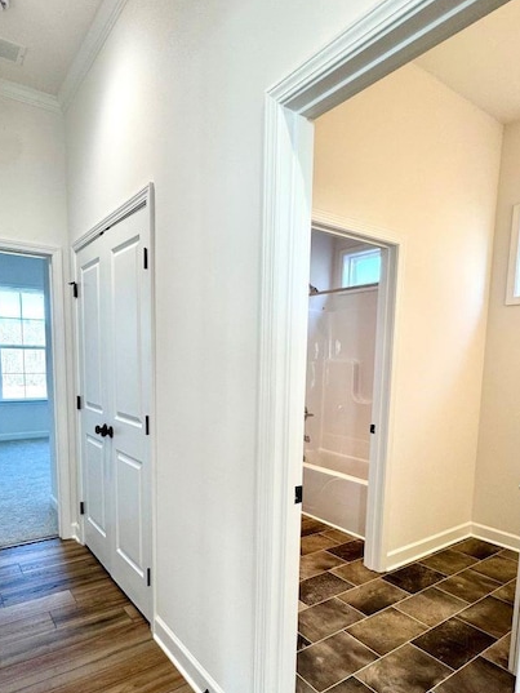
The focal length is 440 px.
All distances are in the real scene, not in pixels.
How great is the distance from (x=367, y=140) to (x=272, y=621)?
8.31 ft

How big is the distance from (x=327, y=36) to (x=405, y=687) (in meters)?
2.36

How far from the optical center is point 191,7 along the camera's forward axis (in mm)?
1904

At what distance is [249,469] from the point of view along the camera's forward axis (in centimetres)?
149

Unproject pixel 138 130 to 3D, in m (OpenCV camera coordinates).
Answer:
(-0.59, -1.00, 2.31)

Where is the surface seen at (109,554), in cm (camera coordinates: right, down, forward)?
(-97, 135, 266)

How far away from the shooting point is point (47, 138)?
337 centimetres

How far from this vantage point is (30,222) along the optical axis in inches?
128

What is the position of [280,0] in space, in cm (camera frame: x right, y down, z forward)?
(6, -98, 147)

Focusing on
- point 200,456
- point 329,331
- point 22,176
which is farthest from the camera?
point 329,331

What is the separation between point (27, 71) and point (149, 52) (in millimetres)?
1391

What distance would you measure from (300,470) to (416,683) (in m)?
1.25

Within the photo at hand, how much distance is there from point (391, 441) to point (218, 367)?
1630 mm

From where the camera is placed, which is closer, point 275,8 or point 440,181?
point 275,8

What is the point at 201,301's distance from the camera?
5.85 feet

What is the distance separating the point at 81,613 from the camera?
7.31ft

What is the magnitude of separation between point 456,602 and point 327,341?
2.50 metres

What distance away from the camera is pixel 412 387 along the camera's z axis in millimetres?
2965

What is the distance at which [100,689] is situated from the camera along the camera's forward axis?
167 centimetres

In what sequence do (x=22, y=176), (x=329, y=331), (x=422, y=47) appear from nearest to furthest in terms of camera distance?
(x=422, y=47)
(x=22, y=176)
(x=329, y=331)

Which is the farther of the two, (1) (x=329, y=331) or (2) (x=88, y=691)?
(1) (x=329, y=331)

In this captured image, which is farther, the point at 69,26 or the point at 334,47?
the point at 69,26

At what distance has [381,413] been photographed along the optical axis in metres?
2.86
